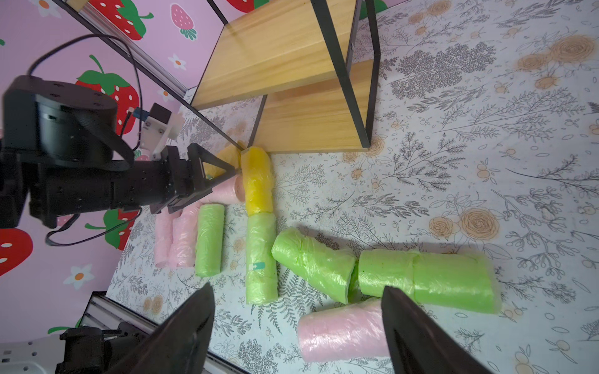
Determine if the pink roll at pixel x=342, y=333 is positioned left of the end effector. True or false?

false

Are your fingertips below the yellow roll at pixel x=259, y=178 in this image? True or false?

true

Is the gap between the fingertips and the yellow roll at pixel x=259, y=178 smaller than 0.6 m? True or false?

true

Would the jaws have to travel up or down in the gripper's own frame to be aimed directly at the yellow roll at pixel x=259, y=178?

down

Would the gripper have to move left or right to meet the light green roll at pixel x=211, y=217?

left

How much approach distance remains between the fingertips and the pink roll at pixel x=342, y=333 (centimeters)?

about 9 cm

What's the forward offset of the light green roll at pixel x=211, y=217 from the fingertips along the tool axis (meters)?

about 0.31 m

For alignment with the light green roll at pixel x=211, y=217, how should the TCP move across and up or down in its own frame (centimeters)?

18 cm to the left; 17 cm down

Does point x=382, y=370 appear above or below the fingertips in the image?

below

